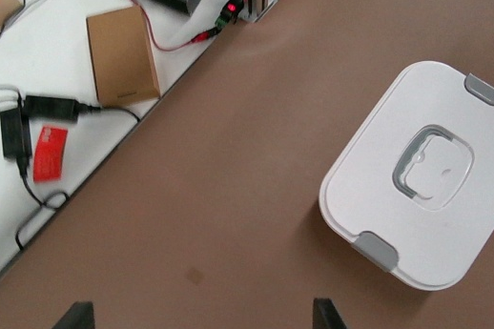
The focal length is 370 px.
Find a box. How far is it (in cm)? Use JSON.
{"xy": [118, 40], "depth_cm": 75.1}
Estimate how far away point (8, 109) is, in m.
0.754
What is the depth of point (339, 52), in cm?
76.7
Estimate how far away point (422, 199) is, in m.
0.544
